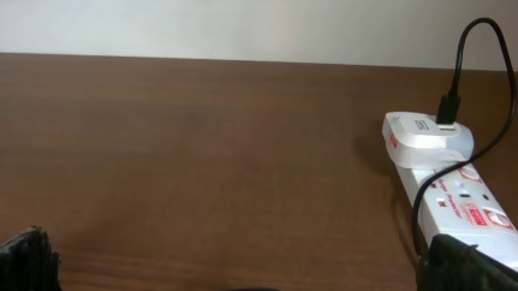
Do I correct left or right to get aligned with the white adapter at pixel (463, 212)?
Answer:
Right
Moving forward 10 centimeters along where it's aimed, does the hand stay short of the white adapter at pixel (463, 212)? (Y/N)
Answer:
Y
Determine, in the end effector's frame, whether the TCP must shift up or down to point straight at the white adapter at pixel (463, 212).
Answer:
Down
